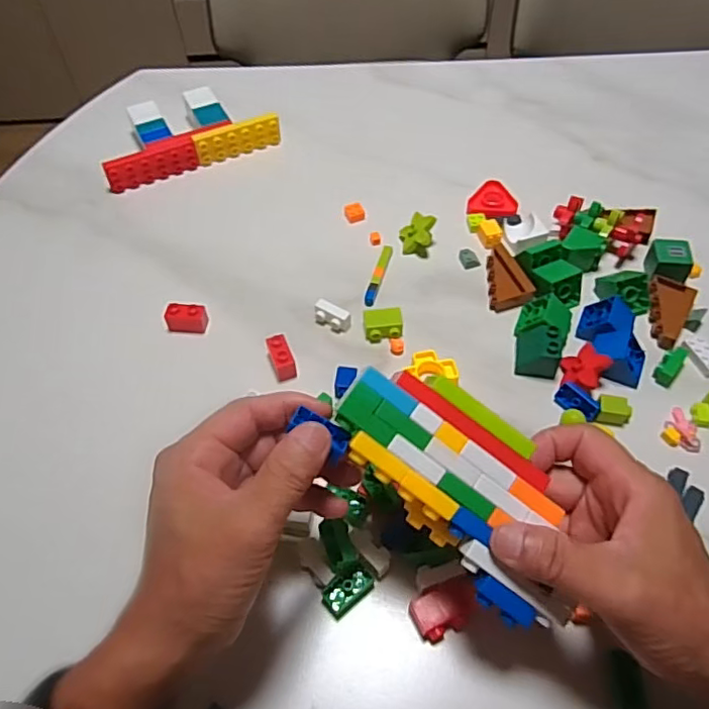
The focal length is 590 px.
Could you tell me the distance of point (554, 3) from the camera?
38.72 inches

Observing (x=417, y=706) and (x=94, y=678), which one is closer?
(x=94, y=678)

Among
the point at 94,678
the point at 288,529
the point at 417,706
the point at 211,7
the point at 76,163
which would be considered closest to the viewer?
the point at 94,678

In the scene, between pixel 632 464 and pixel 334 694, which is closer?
pixel 632 464

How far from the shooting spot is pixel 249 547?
25.9 centimetres

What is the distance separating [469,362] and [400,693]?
0.806 feet

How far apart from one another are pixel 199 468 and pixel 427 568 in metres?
0.17

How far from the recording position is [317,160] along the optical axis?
25.60 inches

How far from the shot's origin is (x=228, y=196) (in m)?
0.62

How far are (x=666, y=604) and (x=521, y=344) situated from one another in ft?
0.81

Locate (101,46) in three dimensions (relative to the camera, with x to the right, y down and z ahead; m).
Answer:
(-0.811, -0.986, 1.889)

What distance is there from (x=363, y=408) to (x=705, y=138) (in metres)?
0.55

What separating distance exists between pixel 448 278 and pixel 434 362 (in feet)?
0.35

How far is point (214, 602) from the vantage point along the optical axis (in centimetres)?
25.5

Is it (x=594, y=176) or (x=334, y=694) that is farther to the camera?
(x=594, y=176)

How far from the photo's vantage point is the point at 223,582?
25.4cm

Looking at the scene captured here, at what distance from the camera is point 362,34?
3.607ft

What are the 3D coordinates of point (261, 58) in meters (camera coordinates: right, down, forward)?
(-0.175, -0.556, 1.106)

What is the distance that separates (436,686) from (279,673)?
3.67 inches

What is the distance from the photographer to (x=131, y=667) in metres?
0.25

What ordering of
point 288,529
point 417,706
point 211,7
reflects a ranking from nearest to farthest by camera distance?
point 417,706, point 288,529, point 211,7

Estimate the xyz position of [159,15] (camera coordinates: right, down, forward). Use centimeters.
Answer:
(-62.3, -107.9, 187.7)

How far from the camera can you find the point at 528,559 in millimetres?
283
